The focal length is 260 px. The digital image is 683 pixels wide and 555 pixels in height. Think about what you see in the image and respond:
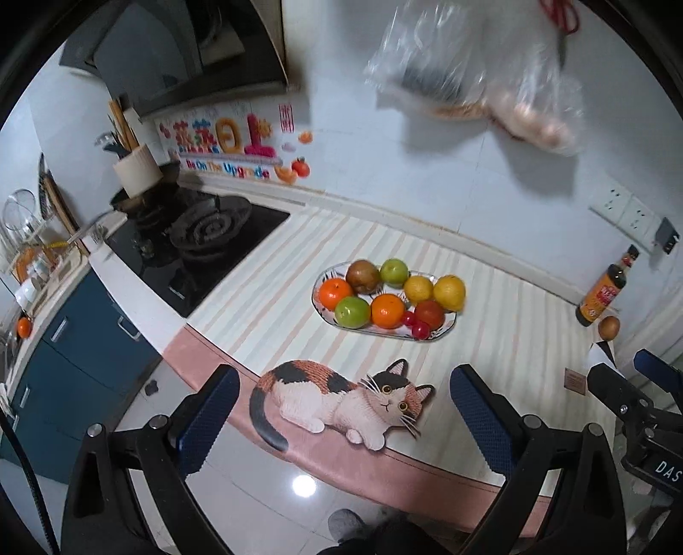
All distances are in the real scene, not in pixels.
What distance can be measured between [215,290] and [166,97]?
26.80 inches

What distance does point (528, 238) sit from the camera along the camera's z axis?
0.481 metres

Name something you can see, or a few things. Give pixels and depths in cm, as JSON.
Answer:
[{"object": "oval patterned plate", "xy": [444, 331], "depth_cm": 43.5}, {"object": "brown fruit", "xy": [363, 276], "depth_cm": 47.6}, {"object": "gas stove", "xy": [201, 243], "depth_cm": 60.4}]

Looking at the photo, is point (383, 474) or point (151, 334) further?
point (151, 334)

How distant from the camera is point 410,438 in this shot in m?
0.349

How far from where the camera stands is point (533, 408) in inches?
13.87

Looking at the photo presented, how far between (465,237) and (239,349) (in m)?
0.554

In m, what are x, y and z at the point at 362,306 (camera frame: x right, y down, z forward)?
(0.031, 0.027, 0.431)

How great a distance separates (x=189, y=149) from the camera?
0.798 m

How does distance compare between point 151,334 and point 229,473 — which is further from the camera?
point 229,473

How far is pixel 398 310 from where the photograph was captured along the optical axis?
439mm

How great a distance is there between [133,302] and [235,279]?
0.309m

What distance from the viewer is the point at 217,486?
83.1 cm

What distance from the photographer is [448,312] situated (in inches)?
18.36

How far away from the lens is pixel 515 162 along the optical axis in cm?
38.4

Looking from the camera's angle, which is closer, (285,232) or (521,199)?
(521,199)

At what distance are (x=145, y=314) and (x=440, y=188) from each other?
74.6 centimetres

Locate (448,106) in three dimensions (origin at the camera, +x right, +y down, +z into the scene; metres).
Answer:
(0.171, -0.301, 0.326)
